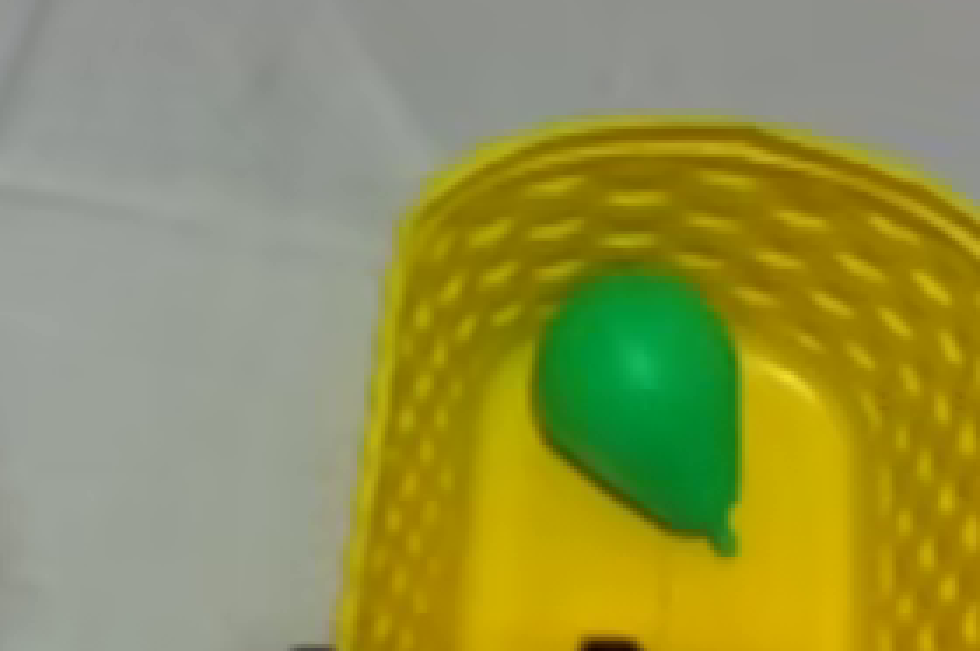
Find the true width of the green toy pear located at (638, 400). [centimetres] Around 6.0 cm, I'd say.
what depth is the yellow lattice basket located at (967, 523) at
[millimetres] Approximately 371 mm.
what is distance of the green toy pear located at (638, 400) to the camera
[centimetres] About 38.9 cm from the camera.
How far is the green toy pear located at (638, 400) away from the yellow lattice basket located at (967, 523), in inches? It's about 4.0 in.
